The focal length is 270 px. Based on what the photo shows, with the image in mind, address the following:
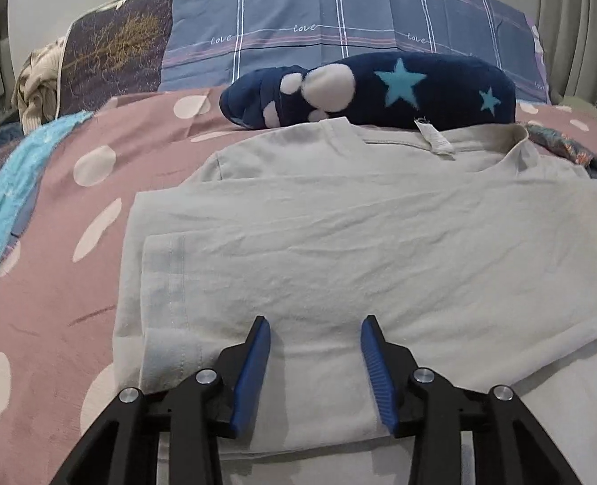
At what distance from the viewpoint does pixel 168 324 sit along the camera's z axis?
106 millimetres

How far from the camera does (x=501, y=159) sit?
0.201m

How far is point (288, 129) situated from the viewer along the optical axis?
0.221 meters

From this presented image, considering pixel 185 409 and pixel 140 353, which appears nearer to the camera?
pixel 185 409

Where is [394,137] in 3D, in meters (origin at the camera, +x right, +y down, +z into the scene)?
(0.086, -0.097, 0.226)

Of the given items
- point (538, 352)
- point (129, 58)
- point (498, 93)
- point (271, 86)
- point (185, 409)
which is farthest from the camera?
point (129, 58)

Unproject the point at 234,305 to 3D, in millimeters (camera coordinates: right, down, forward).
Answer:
(-29, 27, 117)

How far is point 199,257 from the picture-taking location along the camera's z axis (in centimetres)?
13.3

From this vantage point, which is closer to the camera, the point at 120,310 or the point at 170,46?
the point at 120,310

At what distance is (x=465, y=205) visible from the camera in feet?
0.526

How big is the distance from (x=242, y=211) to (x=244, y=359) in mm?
97

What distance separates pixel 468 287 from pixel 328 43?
795 mm

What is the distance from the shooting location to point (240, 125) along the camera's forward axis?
0.347m

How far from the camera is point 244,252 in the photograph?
13.6 centimetres

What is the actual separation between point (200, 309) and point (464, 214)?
0.163 m

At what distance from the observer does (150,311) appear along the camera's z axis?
107mm

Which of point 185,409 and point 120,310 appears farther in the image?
point 120,310

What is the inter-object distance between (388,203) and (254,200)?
8.3cm

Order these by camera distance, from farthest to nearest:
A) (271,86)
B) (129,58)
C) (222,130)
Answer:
(129,58) → (222,130) → (271,86)

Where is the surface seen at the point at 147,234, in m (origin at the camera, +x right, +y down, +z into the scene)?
(-0.087, -0.006, 0.141)

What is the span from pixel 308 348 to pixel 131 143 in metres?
0.396

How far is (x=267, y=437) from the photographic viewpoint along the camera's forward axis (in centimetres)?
7.9

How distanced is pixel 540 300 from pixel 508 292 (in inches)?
0.90
